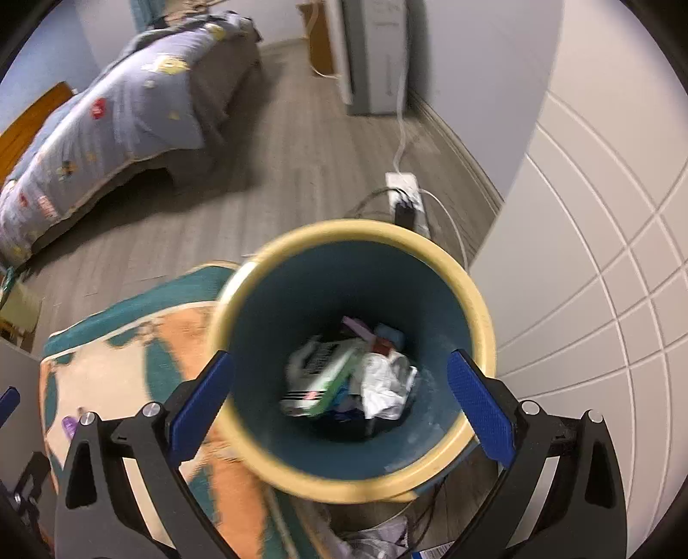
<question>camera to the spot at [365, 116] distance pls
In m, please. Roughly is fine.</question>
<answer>Approximately 0.87 metres.</answer>
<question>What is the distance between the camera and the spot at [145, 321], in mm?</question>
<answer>Approximately 255 millimetres.</answer>
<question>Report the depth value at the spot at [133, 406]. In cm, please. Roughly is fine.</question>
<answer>Approximately 22 centimetres.</answer>
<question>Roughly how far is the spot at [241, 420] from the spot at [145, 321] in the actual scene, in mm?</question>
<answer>Approximately 179 millimetres.</answer>
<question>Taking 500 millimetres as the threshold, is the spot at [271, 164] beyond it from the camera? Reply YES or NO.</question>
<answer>YES.</answer>
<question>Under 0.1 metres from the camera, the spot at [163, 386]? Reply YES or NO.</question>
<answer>NO.</answer>
